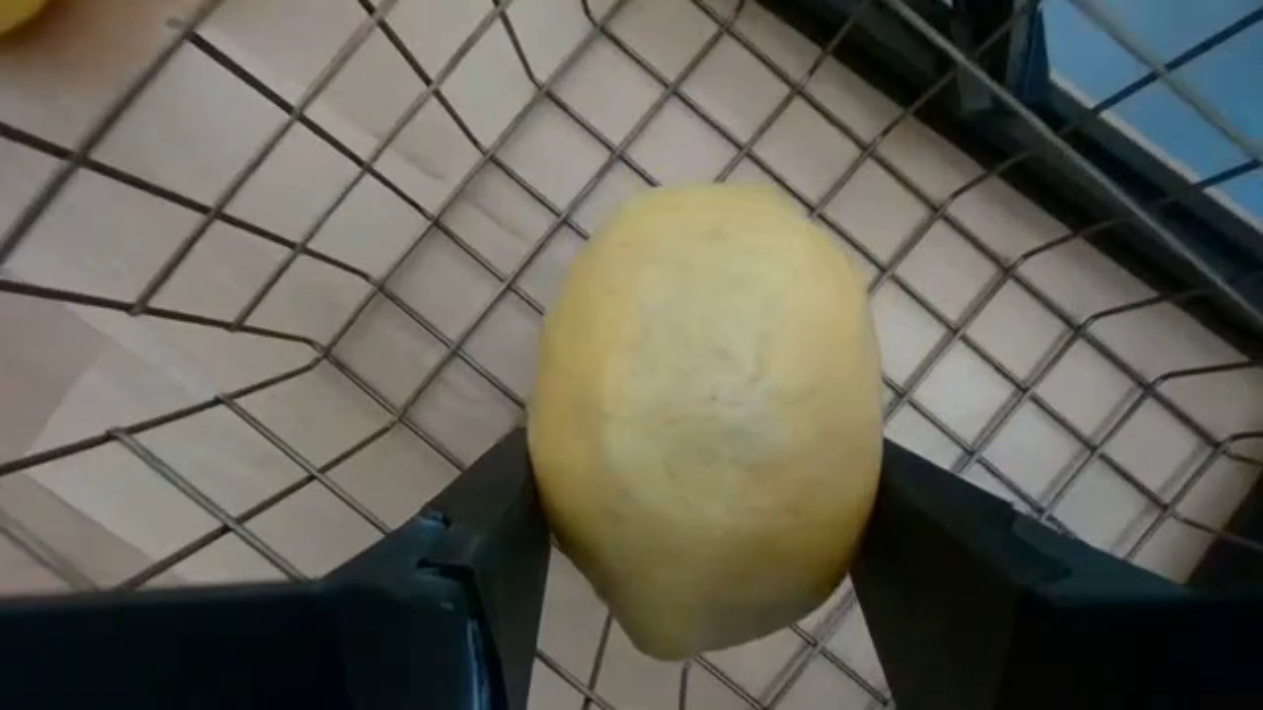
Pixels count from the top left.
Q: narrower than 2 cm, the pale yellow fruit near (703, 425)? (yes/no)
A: no
